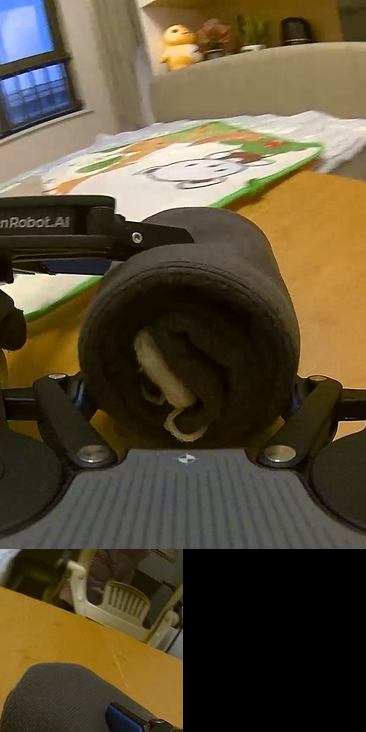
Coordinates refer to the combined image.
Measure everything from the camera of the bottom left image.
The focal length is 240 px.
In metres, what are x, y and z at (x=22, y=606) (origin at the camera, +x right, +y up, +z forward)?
(-0.119, 0.060, 0.399)

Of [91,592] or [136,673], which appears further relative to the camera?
[91,592]

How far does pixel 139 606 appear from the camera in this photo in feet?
2.933

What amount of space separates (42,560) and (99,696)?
1.530 metres

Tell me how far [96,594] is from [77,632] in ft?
1.539

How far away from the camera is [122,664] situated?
40.2cm

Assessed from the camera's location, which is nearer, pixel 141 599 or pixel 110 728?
pixel 110 728

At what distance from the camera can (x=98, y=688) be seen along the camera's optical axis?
0.501 ft

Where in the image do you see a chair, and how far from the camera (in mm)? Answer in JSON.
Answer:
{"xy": [149, 567], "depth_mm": 837}

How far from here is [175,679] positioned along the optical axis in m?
0.467

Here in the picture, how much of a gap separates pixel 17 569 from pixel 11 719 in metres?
1.532

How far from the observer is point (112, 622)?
862 mm

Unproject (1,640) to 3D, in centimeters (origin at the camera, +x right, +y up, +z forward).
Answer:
(-11.3, 0.0, 28.3)

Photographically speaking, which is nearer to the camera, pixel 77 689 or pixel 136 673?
pixel 77 689

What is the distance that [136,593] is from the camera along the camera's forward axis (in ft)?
2.871

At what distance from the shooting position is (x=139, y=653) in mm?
483

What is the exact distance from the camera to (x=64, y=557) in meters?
0.806

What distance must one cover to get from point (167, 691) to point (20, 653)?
266 mm
